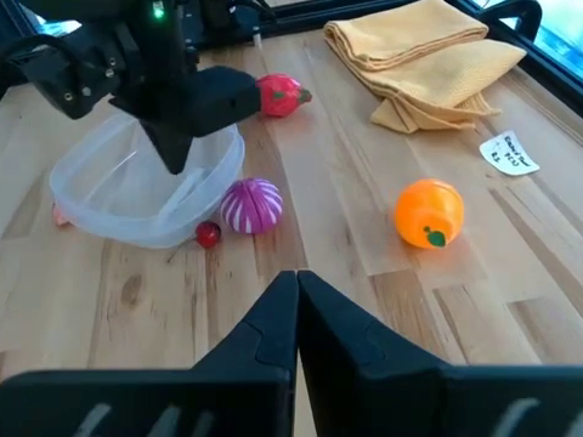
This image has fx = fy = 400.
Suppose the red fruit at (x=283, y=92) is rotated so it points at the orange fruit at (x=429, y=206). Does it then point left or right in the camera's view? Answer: Right.
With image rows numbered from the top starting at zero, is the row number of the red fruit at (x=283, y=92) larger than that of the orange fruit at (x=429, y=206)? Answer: No.
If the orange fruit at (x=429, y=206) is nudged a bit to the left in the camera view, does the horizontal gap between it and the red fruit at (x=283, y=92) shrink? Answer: Yes.
